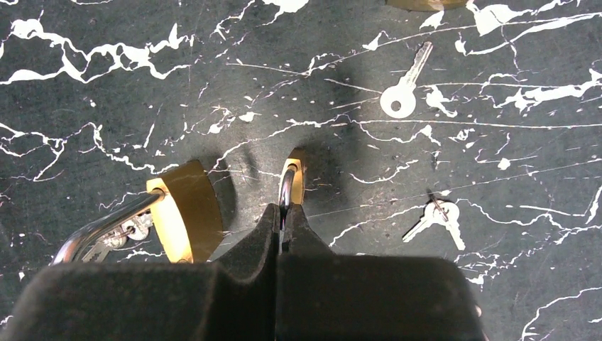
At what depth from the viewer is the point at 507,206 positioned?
18.3cm

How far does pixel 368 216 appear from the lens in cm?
19.3

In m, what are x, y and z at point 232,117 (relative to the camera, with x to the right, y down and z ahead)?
(-0.042, -0.034, 0.188)

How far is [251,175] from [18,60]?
16.5 cm

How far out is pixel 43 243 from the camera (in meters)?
0.224

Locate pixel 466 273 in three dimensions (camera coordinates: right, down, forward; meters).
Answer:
(0.106, 0.064, 0.195)

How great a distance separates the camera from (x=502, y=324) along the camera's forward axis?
7.92 inches

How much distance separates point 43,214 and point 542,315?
347mm

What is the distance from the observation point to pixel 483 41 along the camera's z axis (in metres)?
0.164

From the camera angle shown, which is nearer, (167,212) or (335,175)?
(167,212)

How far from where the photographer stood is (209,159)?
0.642 ft

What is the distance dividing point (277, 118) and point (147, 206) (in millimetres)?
86

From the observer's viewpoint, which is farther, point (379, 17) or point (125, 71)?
point (125, 71)

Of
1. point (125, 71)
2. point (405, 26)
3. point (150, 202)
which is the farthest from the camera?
point (125, 71)

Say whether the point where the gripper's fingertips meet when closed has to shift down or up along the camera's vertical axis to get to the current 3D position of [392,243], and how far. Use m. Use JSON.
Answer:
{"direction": "down", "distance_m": 0.027}

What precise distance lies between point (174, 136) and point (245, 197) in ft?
0.195

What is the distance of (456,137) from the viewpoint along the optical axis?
0.580ft

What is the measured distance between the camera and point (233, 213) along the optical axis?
20.3cm

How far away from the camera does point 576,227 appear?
182 mm

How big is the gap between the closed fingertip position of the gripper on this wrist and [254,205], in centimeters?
5.6

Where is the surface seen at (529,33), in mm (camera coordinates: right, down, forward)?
(120, -74, 161)

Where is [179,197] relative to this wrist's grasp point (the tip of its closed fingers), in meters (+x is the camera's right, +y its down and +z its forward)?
(-0.055, -0.005, 0.010)

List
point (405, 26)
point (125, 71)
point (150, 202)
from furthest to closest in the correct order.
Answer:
1. point (125, 71)
2. point (405, 26)
3. point (150, 202)

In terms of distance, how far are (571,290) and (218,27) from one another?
0.269 meters

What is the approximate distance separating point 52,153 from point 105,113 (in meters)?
0.050

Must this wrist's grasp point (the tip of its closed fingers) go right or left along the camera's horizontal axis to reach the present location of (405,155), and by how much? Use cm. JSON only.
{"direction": "right", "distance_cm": 6.9}
